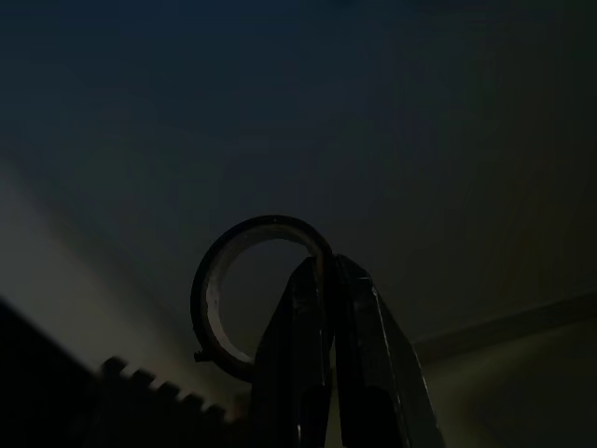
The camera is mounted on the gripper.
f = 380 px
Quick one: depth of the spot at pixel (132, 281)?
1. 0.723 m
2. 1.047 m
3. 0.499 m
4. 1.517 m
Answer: 1
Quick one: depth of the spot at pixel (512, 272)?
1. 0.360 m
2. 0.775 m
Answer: 2
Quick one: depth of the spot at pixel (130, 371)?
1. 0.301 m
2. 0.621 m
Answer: 2
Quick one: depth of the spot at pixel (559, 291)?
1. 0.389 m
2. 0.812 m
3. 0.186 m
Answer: 2
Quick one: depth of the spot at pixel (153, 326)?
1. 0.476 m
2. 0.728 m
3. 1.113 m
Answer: 2
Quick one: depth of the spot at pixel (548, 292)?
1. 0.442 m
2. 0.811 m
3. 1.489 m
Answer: 2
